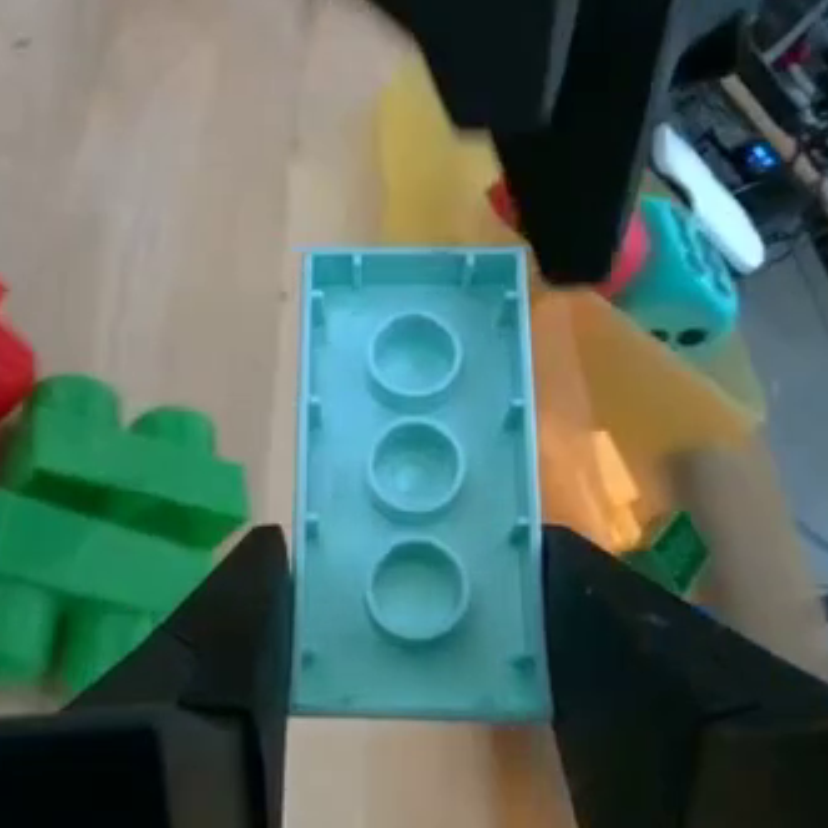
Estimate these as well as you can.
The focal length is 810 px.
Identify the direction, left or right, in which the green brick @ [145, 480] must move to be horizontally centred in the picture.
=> Right
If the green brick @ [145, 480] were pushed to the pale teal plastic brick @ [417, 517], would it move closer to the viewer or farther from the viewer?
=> Closer
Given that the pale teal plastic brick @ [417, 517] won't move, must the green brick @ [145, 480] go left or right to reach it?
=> Right
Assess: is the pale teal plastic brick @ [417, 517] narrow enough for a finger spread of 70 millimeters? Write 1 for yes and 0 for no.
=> 1
